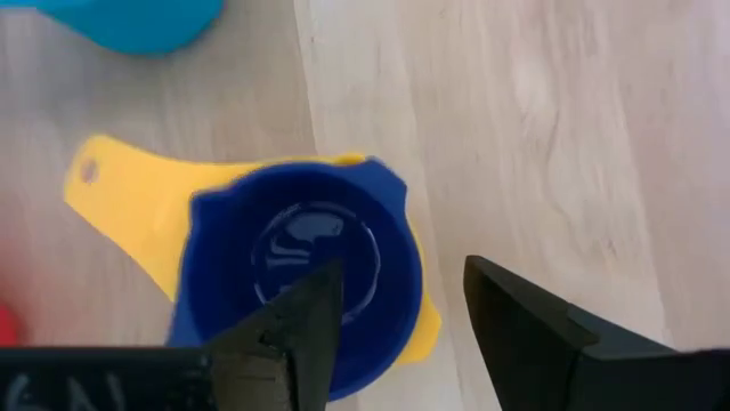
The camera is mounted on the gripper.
What's the lateral misalignment of the yellow cup at 126,196 relative to the jaws? I need it in inches. Roughly is fine. Spell it out.
left five inches
how far away is the yellow cup at 126,196 from the camera in this shot
I need it in inches. Roughly is fine. Spell it out.
six inches
